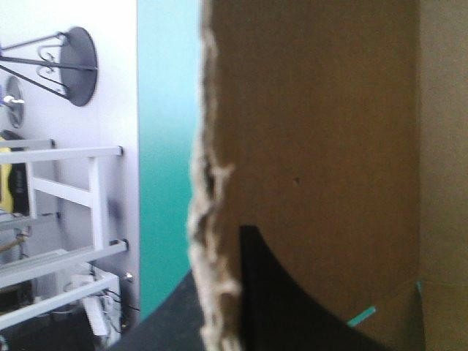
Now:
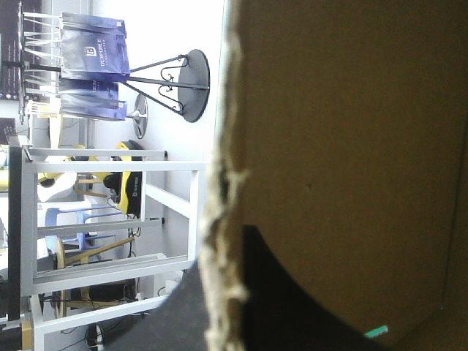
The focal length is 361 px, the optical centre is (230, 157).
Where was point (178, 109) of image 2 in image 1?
[63, 92]
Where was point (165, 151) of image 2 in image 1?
[51, 140]
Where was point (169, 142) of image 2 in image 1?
[54, 129]
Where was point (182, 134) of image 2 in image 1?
[70, 119]
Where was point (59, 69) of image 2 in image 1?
out of view
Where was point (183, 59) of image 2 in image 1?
[63, 37]
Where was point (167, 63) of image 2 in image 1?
[43, 41]
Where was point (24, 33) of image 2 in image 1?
out of view
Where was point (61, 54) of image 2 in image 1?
out of view
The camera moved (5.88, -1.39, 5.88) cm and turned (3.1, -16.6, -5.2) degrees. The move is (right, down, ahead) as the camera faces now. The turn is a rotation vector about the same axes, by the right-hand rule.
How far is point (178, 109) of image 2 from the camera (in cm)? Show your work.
Match in image 1: (63, 92)
Lens distortion: small
Without the rotation = (63, 92) rotated by (-3.1, 16.6, 5.2) degrees = (184, 107)
Shift in x = 184 - 178 = 6 px, too small to triangulate
Estimated depth ~ 349.9 cm
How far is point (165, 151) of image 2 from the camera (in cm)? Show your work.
Match in image 1: (51, 140)
Lens distortion: small
Without the rotation = (51, 140) rotated by (-3.1, 16.6, 5.2) degrees = (169, 150)
Shift in x = 169 - 165 = 4 px, too small to triangulate
Estimated depth ~ 387.9 cm
